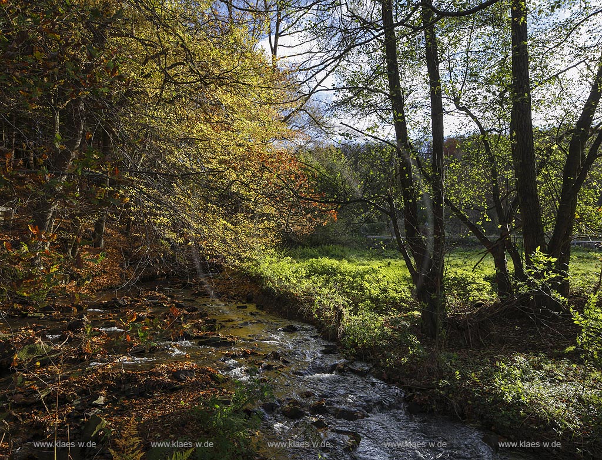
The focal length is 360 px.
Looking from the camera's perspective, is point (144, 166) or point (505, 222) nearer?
point (144, 166)

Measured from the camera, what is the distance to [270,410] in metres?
5.35

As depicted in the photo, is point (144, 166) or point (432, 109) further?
point (432, 109)

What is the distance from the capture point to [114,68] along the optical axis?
10.6 feet

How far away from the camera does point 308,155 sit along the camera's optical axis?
16734 millimetres

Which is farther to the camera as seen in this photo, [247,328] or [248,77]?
[247,328]

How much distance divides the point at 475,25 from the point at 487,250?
4.63 meters

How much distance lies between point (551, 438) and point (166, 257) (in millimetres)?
11098

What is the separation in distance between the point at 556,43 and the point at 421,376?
24.2ft

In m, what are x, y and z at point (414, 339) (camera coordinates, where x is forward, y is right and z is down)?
(7.20, 2.27, 2.18)

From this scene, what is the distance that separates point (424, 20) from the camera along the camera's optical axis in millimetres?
4504

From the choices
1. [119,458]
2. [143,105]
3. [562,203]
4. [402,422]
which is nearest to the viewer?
[119,458]

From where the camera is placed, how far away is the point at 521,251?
8664 mm

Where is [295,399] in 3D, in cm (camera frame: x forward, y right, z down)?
(576, -9, 272)

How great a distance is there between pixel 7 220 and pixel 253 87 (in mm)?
3704

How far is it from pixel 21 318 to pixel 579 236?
1278 centimetres

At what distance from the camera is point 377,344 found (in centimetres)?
761

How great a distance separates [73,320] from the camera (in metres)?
8.12

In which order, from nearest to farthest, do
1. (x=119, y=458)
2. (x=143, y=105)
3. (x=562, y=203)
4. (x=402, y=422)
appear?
1. (x=119, y=458)
2. (x=402, y=422)
3. (x=143, y=105)
4. (x=562, y=203)

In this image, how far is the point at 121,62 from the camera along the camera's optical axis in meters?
3.62

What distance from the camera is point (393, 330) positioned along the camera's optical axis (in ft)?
26.6

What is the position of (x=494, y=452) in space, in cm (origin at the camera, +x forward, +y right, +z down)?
(464, 249, 286)

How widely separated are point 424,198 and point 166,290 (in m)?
9.13
